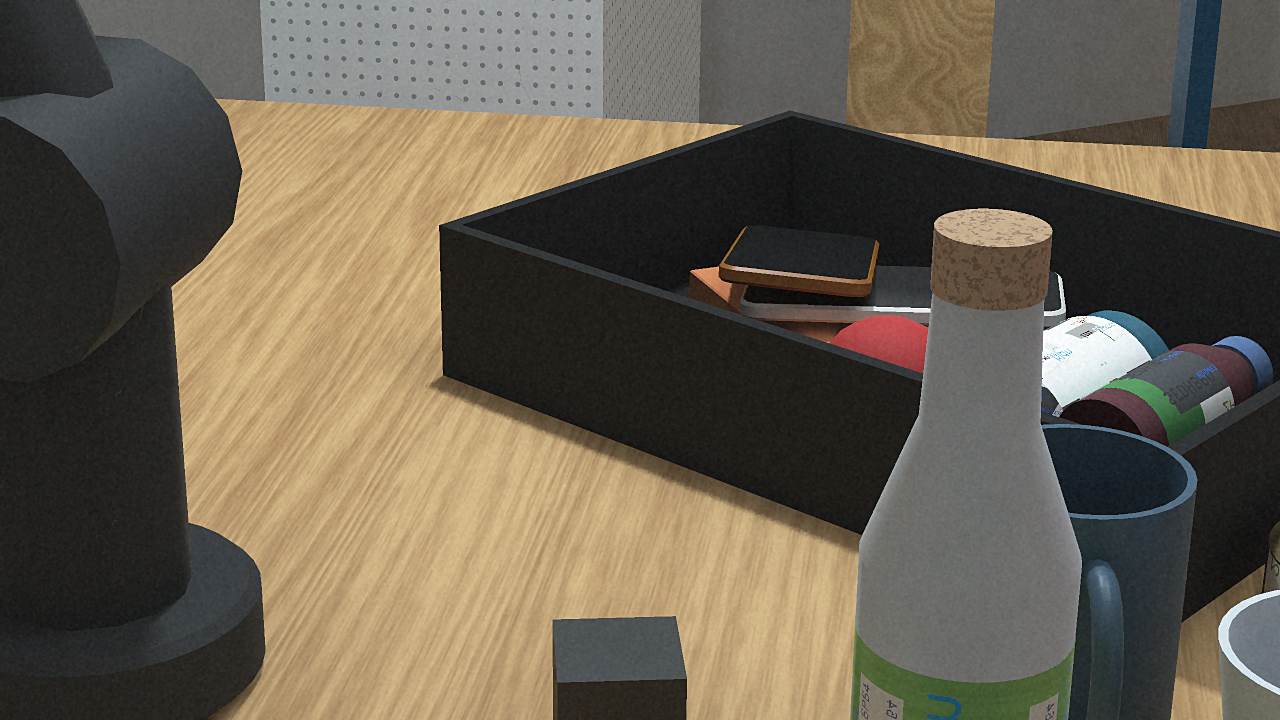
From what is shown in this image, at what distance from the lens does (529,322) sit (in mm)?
1040

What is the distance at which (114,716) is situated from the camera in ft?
2.55

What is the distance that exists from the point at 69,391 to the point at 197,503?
0.21m

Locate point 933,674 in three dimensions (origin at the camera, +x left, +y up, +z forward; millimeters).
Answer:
(-77, -83, 608)

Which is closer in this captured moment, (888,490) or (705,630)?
(888,490)

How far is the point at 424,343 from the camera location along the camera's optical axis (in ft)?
3.70

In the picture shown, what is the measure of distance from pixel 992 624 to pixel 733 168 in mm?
632

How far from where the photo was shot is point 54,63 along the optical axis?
73.2cm

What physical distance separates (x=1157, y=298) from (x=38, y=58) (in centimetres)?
58.7

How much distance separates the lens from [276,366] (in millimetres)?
1100

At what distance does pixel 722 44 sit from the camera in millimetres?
4109

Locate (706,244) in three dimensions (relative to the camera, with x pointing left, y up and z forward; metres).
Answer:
(-0.035, 0.060, 1.207)

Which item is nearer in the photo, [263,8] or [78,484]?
[78,484]

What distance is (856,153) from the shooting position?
1.21m

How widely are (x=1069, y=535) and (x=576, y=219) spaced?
1.784ft

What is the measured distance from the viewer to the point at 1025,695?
24.05 inches

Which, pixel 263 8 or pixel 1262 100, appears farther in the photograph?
pixel 1262 100

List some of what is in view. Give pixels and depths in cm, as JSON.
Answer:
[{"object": "bottle", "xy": [973, 504], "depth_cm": 59.6}]
